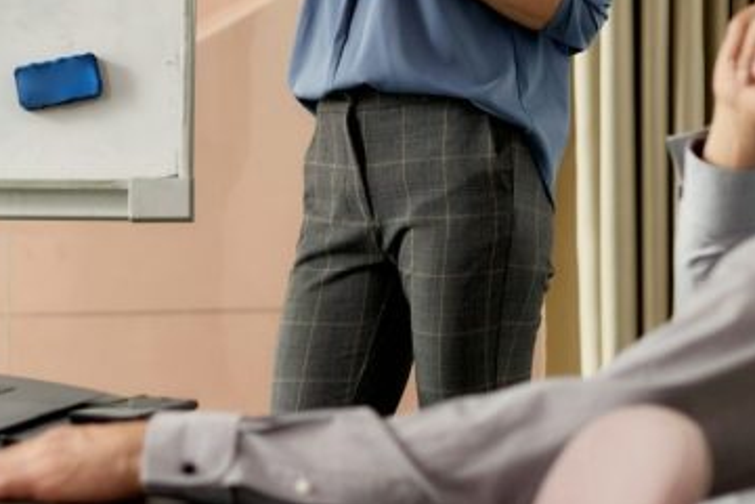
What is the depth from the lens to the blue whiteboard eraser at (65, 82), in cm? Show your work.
Edge pixels: (14, 92), (104, 74)
Actual span across the view ≈ 11.1 cm
Span in pixels = sqrt((104 - 14)^2 + (92 - 74)^2) = 92 px
Focal length ≈ 2130 px
Depth = focal length * actual span / span in pixels = 2130 * 11.1 / 92 = 257.0 cm
